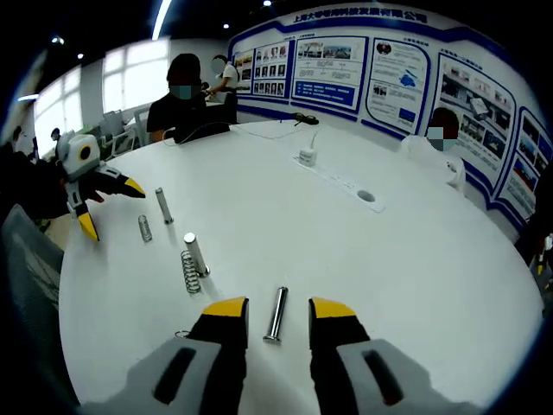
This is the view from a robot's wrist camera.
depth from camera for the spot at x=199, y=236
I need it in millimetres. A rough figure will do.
~227 millimetres.
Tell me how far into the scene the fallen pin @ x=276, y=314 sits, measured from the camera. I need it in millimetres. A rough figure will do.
~152 millimetres.
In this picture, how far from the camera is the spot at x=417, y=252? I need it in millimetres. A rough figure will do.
~229 millimetres.
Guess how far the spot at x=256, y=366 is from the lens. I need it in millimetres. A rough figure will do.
~115 millimetres.
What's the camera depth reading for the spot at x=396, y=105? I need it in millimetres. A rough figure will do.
~1368 millimetres.
